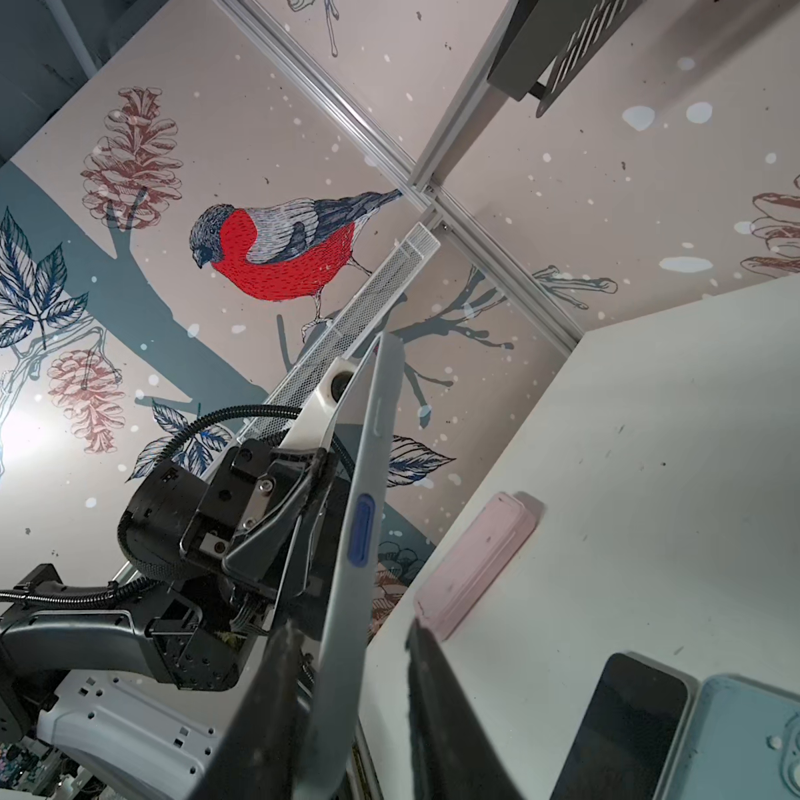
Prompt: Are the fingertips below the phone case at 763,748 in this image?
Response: no

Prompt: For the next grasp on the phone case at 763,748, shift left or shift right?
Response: right

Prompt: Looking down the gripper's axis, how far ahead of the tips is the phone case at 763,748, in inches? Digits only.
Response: 3.7

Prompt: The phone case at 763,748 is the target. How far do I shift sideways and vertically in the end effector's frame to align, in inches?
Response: right: 9.7, down: 8.3

